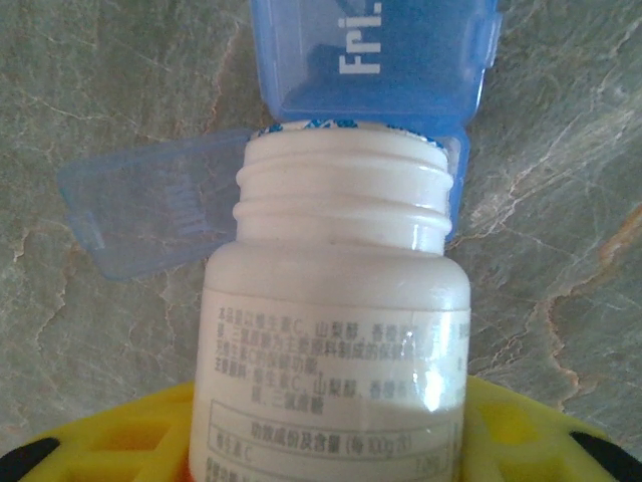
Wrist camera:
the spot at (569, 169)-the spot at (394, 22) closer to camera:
the spot at (394, 22)
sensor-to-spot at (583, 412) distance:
5.7 inches
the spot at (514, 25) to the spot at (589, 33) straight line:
0.6 inches
